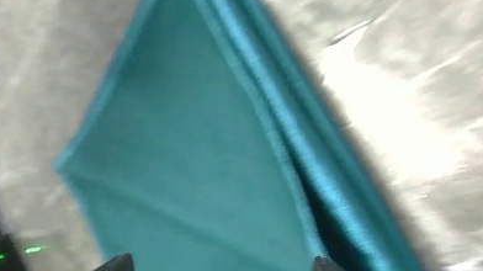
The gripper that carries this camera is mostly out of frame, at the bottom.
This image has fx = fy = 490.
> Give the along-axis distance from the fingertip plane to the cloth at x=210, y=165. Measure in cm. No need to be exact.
Roughly 11cm ahead of the tips.
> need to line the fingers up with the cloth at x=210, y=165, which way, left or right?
Left!
